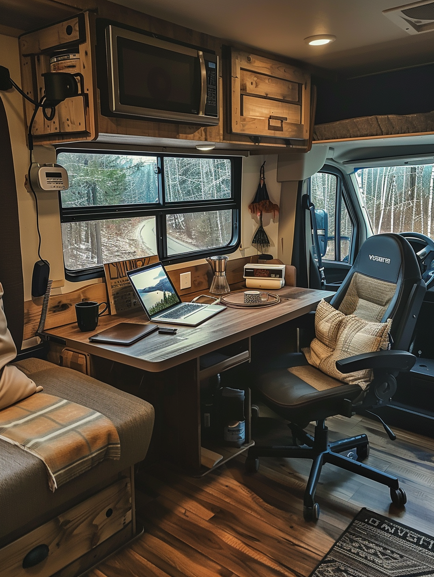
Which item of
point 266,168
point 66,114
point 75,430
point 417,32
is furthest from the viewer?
point 266,168

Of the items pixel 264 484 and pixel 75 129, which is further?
pixel 264 484

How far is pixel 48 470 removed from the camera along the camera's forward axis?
1486 mm

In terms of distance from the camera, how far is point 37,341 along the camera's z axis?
2.28m

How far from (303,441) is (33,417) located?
1.44 metres

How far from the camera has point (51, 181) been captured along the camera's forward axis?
2143 millimetres

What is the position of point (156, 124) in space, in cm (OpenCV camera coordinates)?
(-27, -72, 211)

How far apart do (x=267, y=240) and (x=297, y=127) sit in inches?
35.7

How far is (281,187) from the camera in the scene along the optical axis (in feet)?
11.7

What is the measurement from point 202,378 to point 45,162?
1246 mm

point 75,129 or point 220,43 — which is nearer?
point 75,129

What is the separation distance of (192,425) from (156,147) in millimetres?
1517

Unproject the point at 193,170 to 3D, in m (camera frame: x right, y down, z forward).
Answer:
(-0.15, -0.76, 3.08)

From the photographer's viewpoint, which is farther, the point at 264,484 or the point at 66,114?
the point at 264,484

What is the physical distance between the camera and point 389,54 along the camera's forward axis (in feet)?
8.94

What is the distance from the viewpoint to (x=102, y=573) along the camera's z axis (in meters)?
1.80

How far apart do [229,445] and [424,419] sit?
1.16 m

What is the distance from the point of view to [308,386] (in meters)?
2.28

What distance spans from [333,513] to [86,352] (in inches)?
51.7

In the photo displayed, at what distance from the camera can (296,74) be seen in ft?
9.34

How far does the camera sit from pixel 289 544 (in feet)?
6.36

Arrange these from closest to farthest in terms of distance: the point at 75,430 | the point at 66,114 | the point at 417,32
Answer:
the point at 75,430, the point at 66,114, the point at 417,32

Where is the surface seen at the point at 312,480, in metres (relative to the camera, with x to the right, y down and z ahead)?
(0.44, 0.88, 2.19)
